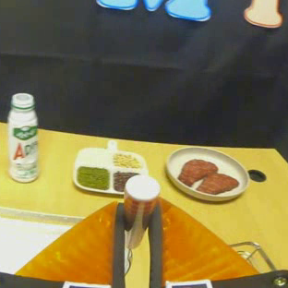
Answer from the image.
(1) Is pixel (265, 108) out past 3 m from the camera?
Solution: no
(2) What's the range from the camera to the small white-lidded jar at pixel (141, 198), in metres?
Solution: Estimated at 0.122 m.
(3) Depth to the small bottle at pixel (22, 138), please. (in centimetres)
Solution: 46.9 cm or so.
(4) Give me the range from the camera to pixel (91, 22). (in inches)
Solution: Roughly 29.3 in from the viewpoint.
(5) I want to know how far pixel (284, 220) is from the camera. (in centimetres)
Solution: I'd estimate 53.6 cm.
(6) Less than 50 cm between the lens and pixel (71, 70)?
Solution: no
